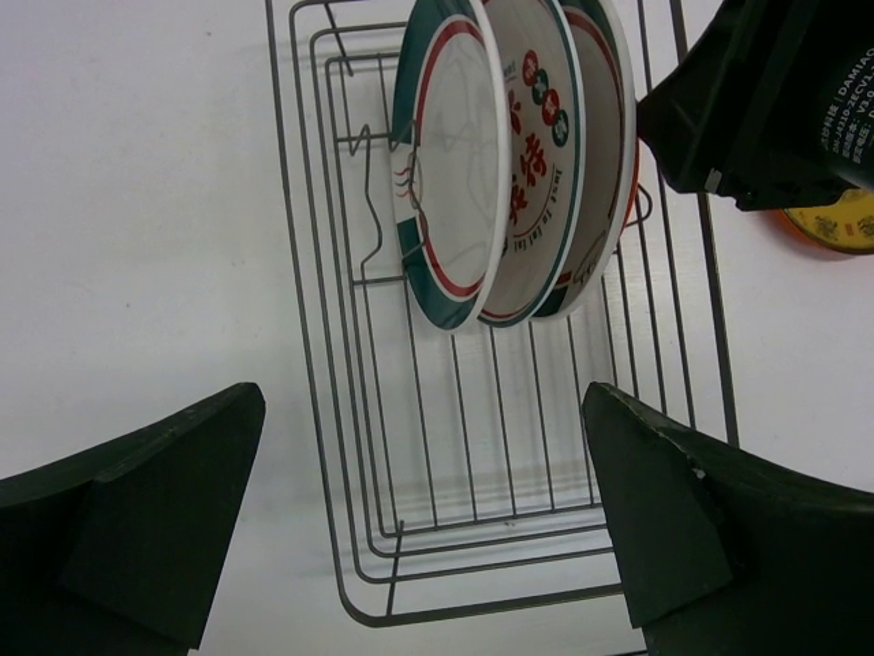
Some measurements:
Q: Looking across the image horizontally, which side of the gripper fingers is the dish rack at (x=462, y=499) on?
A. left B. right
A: B
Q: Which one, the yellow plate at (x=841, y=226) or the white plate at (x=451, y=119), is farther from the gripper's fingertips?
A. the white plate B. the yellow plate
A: B
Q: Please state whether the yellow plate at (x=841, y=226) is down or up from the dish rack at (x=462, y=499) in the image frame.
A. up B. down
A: A
